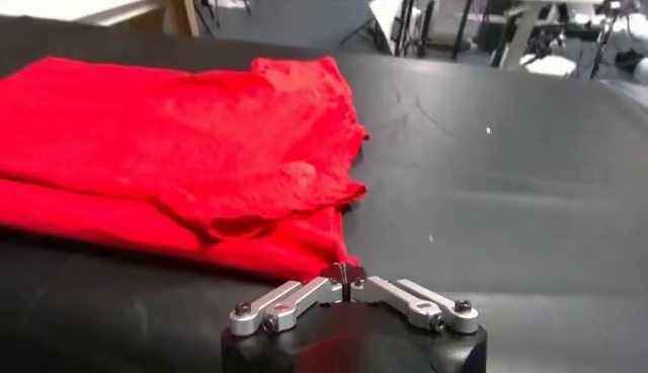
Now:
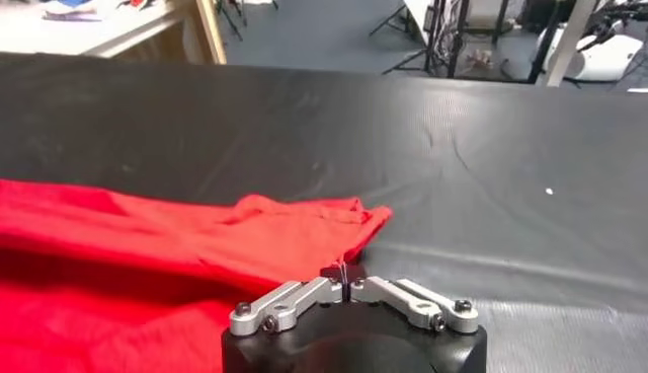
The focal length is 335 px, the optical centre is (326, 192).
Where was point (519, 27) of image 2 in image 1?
[475, 46]
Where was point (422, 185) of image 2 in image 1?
[392, 125]
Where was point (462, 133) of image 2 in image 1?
[427, 95]
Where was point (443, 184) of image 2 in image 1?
[409, 125]
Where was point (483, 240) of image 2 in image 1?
[439, 159]
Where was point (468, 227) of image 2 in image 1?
[428, 151]
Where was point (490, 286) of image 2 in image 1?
[444, 184]
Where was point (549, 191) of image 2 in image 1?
[490, 131]
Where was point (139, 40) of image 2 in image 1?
[122, 18]
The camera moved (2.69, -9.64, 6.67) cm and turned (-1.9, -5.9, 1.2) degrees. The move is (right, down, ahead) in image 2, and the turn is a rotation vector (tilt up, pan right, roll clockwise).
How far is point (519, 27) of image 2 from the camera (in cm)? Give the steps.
Match in image 1: (475, 46)
Lens distortion: small
With the camera's turn undone = (475, 46) rotated by (1.9, 5.9, -1.2) degrees = (518, 21)
Parallax in y = 21 - 27 = -6 px, too small to triangulate
Estimated depth ≈ 312.5 cm
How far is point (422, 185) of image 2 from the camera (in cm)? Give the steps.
Match in image 1: (392, 125)
Lens distortion: small
With the camera's turn undone = (392, 125) rotated by (1.9, 5.9, -1.2) degrees = (428, 110)
Parallax in y = 110 - 185 = -75 px
Pixels from centre = 110 - 192 = -82 px
Depth = (focal length × move down - pixels from centre × move ahead) / parallax = (335 × (-9.64) - (-82) × 6.67) / (-75) = (-3229.4 - (-546.94)) / (-75) = -2682.46 / (-75) = 35.8 cm
